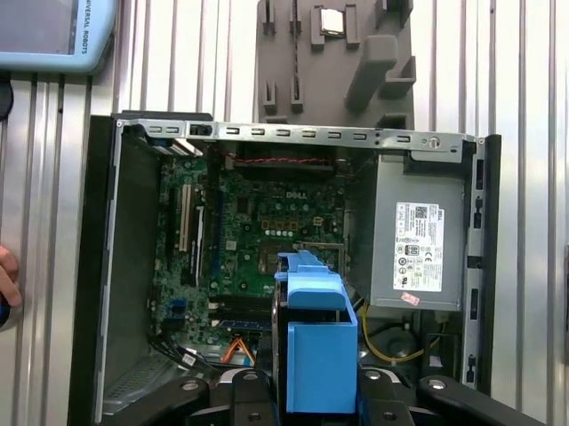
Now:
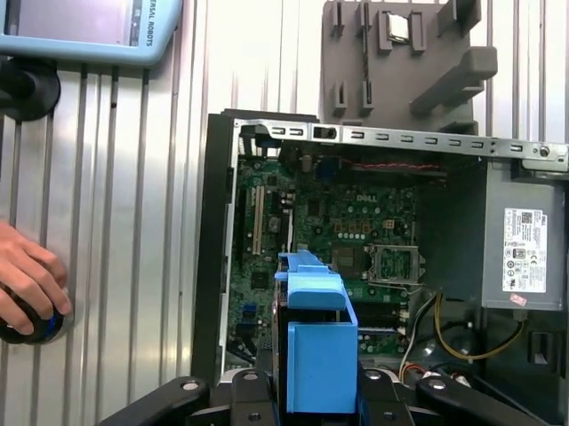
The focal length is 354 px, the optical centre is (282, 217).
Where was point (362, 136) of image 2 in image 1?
[237, 131]
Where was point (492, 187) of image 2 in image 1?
[382, 181]
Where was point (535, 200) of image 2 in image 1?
[431, 193]
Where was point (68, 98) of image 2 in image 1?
[19, 106]
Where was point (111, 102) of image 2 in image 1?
[58, 108]
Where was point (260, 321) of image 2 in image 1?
[187, 316]
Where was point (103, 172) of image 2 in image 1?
[50, 174]
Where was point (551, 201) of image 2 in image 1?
[449, 195]
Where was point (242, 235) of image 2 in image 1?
[172, 232]
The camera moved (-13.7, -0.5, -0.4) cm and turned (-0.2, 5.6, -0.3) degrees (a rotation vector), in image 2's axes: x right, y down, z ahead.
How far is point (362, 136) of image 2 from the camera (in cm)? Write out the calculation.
Match in image 1: (237, 131)
Lens distortion: small
Corrected for the turn = (237, 131) rotated by (0.2, -5.6, 0.3) degrees = (202, 128)
Shift in x = 202 − 362 = -160 px
Pixels from centre = 202 − 282 = -80 px
Depth = (focal length × move right − pixels from centre × move ahead) / shift = (354 × (-13.7) − (-80) × (-0.4)) / (-160) = (-4849.8 − 32) / (-160) = -4881.8 / (-160) = 30.5 cm
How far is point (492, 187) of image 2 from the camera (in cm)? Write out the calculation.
Match in image 1: (382, 181)
Lens distortion: small
Corrected for the turn = (382, 181) rotated by (0.2, -5.6, 0.3) degrees = (346, 181)
Shift in x = 346 − 492 = -146 px
Pixels from centre = 346 − 282 = 64 px
Depth = (focal length × move right − pixels from centre × move ahead) / shift = (354 × (-13.7) − 64 × (-0.4)) / (-146) = (-4849.8 − (-25.6)) / (-146) = -4824.2 / (-146) = 33.0 cm
